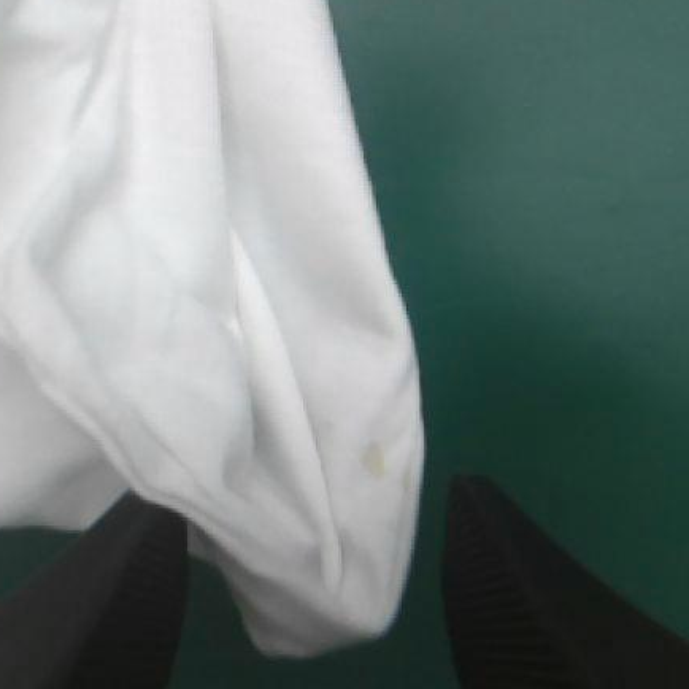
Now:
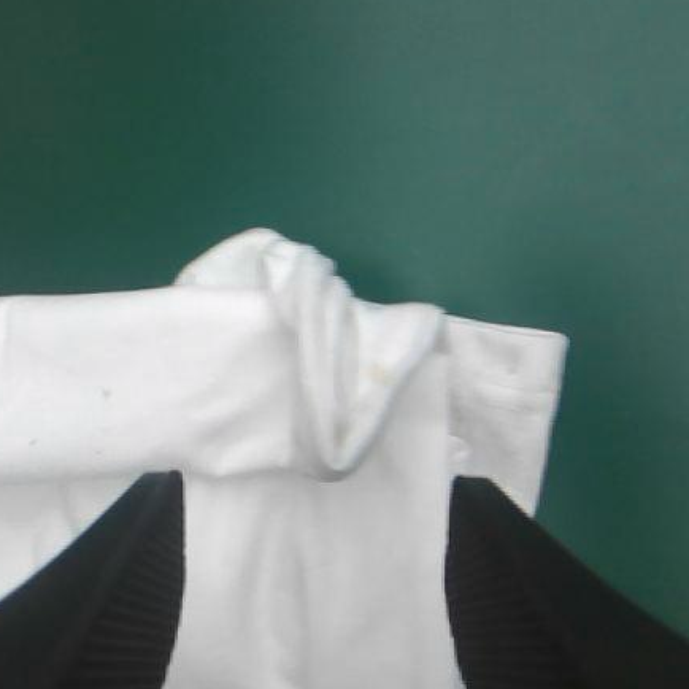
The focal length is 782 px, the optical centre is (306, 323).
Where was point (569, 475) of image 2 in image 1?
out of view
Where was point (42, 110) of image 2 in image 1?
out of view
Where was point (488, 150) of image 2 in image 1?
out of view
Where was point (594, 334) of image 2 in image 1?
out of view
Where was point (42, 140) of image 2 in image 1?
out of view
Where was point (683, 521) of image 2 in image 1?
out of view
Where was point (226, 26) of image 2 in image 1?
out of view
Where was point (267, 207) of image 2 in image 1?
out of view
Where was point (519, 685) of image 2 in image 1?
on the gripper
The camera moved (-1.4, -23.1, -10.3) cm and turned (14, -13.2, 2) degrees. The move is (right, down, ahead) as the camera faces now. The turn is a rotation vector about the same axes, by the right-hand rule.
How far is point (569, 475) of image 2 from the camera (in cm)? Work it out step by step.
Same point in image 1: out of view, so can't triangulate
Depth by eye ≈ 22.6 cm
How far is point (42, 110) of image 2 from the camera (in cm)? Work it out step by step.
Same point in image 1: out of view, so can't triangulate
Depth by eye ≈ 27.7 cm
